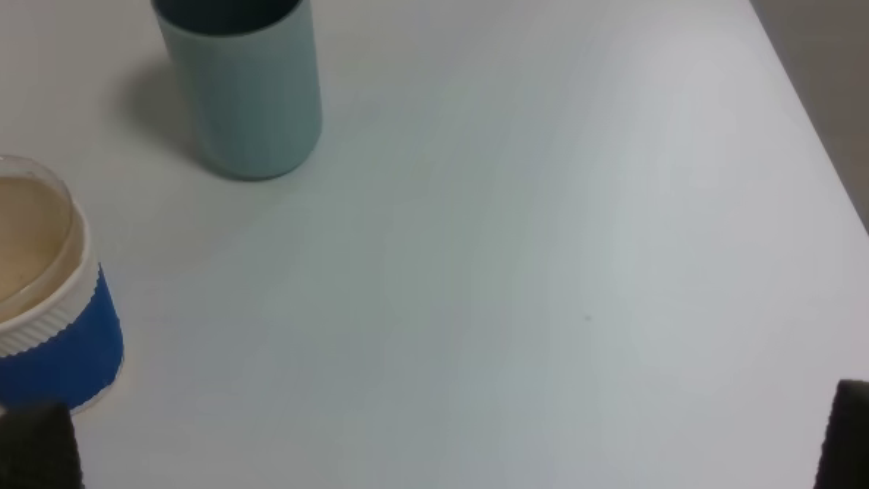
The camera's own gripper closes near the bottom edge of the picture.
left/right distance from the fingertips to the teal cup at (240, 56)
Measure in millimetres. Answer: 83 millimetres to the left
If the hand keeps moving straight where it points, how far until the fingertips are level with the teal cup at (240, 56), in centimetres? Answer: 28.3 centimetres
